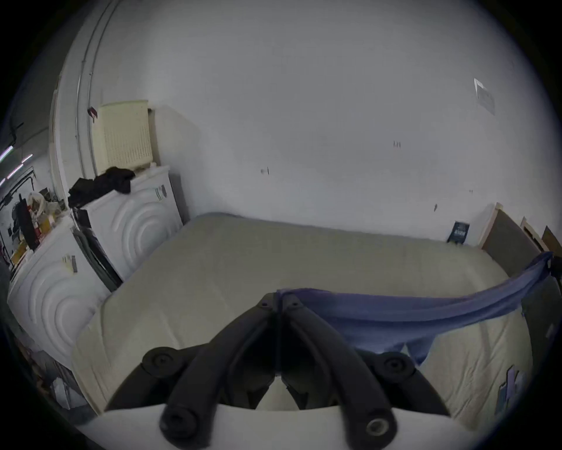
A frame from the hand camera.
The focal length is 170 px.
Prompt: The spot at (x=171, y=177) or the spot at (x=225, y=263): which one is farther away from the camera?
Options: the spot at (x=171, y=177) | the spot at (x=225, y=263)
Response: the spot at (x=171, y=177)

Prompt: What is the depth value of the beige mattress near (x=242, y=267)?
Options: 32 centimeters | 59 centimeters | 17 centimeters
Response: 59 centimeters

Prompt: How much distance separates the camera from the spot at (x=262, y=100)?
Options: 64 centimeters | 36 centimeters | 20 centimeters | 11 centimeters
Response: 64 centimeters

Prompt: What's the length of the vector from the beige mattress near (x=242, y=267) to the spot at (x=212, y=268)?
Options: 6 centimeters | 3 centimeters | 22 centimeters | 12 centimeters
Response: 12 centimeters

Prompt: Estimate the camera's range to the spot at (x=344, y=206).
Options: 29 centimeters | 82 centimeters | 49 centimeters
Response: 82 centimeters

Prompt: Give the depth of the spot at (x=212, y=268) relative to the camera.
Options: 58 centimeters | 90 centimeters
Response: 58 centimeters

